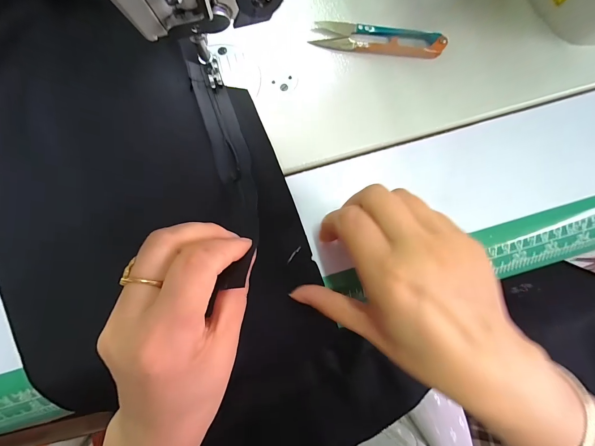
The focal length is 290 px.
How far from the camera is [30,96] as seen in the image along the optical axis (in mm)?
225

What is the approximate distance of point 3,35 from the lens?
0.22m

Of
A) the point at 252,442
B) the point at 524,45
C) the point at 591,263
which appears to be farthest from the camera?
the point at 591,263

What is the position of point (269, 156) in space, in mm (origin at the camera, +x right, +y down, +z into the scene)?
(-21, -49, 212)

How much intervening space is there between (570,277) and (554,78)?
1.411 feet

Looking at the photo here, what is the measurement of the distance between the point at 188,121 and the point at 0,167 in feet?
0.48

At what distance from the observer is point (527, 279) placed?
0.51 m

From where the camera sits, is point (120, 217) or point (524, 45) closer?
point (120, 217)

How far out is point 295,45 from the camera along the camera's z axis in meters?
0.23

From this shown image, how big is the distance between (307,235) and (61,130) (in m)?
0.20

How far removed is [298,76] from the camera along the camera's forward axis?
0.742 ft

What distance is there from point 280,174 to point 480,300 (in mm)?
145

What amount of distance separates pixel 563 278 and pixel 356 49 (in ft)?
1.76

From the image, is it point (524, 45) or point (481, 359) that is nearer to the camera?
point (481, 359)

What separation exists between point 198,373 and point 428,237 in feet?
0.45

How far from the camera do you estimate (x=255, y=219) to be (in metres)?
0.19

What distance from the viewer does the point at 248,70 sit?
22.7 cm

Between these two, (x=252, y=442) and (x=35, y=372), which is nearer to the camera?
(x=35, y=372)

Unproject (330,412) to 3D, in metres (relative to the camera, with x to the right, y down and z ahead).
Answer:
(0.034, 0.196, 0.299)

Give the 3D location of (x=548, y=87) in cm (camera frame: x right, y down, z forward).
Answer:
(19.4, -10.5, 22.4)

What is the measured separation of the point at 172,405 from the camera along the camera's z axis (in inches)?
5.33

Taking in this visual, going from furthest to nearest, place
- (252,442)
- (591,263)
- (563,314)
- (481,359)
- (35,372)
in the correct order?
1. (591,263)
2. (563,314)
3. (252,442)
4. (35,372)
5. (481,359)

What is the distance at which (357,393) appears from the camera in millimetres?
307
